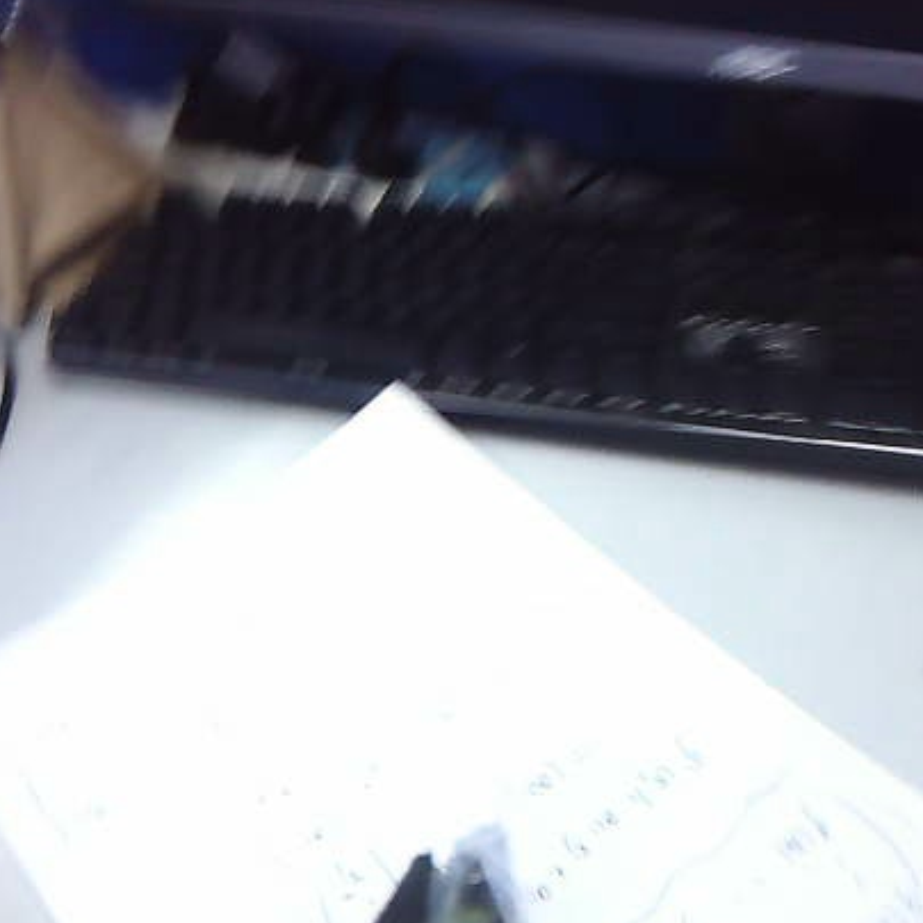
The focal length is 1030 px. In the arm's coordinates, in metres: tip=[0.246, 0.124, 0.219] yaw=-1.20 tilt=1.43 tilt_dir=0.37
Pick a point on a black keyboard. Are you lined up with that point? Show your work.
Black keyboard: at (554, 320)
Going straight down, the gripper lands: below the picture
Gap right in the picture ≈ 0.003 m
Gap up in the picture ≈ 0.330 m
Picture right, in the arm's axes = (cos(yaw), sin(yaw)) = (cos(-1.20), sin(-1.20)) = (0.362, -0.932)
Picture up, in the arm's axes = (-sin(yaw), cos(yaw)) = (0.932, 0.362)
Move = gap right × picture right + gap up × picture up = 0.003 × (0.362, -0.932) + 0.330 × (0.932, 0.362) = (0.309, 0.117) m
Goal = tip + move = (0.246, 0.124) + (0.309, 0.117) = (0.555, 0.241) m
Distance to move = √(0.309² + 0.117²) = 0.330 m
Lined up (within 0.02 m)? 0.330 ≥ 0.02, so no
